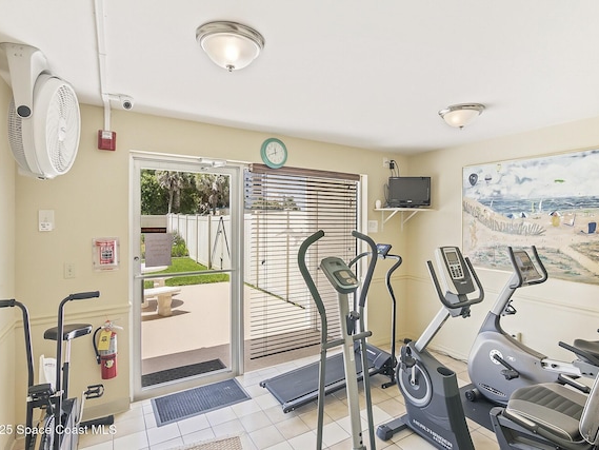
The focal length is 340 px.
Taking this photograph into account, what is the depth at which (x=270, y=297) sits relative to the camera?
3.63m

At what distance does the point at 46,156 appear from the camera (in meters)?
1.80

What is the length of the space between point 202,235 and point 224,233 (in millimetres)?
211

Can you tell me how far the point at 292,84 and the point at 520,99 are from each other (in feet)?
5.28

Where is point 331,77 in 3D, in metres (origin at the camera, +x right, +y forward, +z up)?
(0.19, 2.03, 0.89)

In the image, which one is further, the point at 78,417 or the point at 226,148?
the point at 226,148

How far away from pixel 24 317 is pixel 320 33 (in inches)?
80.8

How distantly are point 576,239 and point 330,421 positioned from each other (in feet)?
8.31

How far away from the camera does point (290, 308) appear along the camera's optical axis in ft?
12.4

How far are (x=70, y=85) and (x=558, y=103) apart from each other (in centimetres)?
322

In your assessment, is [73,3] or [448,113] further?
[448,113]

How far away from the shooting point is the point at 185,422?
2.59 m

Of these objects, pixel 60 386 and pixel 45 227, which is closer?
pixel 60 386

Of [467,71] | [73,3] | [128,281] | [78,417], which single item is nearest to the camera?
[73,3]

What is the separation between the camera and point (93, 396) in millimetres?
2577

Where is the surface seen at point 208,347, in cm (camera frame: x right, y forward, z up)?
(-90, 339, -122)

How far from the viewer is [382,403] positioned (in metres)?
2.87

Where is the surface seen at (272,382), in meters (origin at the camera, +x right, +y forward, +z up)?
(-0.25, 3.05, -1.42)

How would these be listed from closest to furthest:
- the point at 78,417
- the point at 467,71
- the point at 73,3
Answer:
the point at 73,3
the point at 467,71
the point at 78,417

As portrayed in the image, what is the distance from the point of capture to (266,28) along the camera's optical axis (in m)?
1.54

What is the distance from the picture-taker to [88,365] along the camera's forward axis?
2.61 m

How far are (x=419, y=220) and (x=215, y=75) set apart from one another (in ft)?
10.1

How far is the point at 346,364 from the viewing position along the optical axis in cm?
196
